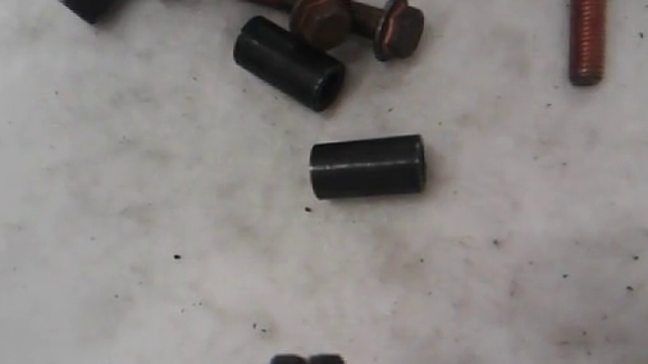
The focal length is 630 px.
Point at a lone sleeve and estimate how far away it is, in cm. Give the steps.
Position in the image: (368, 167)
Edges: (309, 171), (426, 163)
Size in the image = √((426 - 309)² + (171 - 163)²) = 117 px
Actual size ≈ 3.5 cm
Distance from the camera = focal length · actual size / size in the image = 630 · 3.5 / 117 = 18.8 cm
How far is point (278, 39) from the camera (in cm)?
20.0
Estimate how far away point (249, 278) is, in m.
0.208
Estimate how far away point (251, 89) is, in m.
0.216
